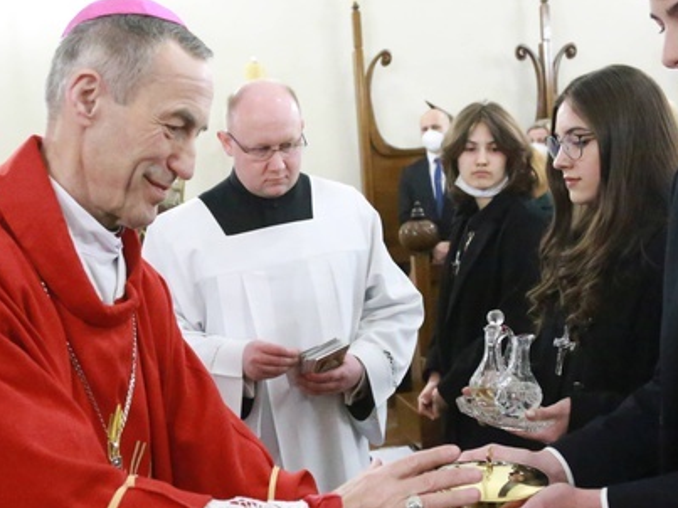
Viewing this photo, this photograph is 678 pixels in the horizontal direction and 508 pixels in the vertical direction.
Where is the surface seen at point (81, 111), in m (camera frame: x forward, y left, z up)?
(1.56, 0.44, 0.24)

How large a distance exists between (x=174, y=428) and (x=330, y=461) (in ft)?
4.05

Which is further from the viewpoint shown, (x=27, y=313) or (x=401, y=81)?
(x=401, y=81)

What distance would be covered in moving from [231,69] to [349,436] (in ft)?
18.8

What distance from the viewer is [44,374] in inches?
52.9

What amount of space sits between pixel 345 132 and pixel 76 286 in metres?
6.93

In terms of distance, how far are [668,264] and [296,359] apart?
1.19 metres

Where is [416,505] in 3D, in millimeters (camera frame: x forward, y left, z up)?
(1370, -116, -379)

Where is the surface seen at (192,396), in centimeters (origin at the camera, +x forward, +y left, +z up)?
(179, 29, -28)

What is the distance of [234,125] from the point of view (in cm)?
293

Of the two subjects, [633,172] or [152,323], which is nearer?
[152,323]

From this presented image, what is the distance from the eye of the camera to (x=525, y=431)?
2.16 m

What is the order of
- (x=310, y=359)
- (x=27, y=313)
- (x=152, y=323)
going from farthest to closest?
(x=310, y=359), (x=152, y=323), (x=27, y=313)

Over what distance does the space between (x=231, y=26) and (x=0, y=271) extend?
6974 millimetres

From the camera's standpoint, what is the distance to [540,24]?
333 inches

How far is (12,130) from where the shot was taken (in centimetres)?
777

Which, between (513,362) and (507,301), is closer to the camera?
(513,362)

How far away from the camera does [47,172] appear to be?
5.19 ft

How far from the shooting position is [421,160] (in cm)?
768

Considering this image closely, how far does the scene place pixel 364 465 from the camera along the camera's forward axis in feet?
10.0

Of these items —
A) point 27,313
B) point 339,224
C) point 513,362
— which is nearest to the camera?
point 27,313

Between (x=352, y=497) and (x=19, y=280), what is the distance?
2.06ft

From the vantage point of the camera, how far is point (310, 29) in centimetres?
822
